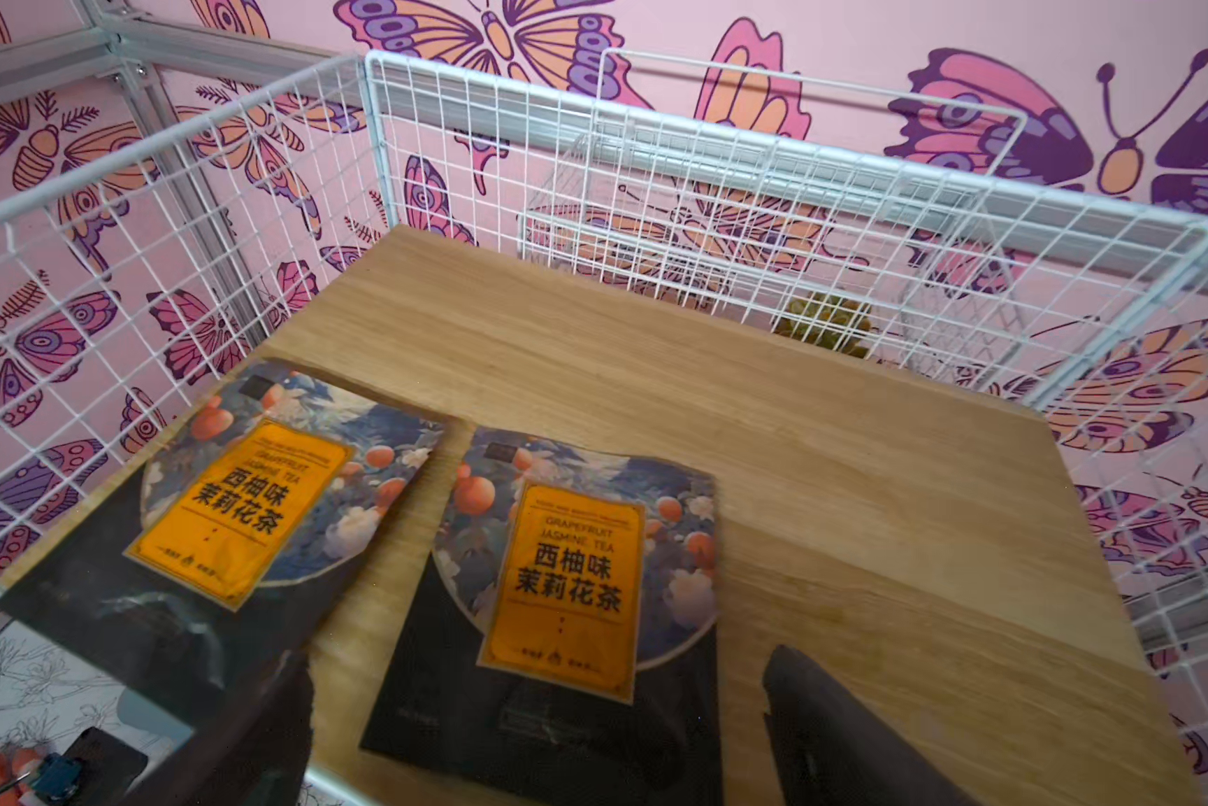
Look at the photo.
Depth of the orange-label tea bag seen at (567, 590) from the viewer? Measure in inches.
Approximately 5.0 inches.
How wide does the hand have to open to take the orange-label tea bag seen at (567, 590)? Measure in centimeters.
Approximately 3.7 centimeters.
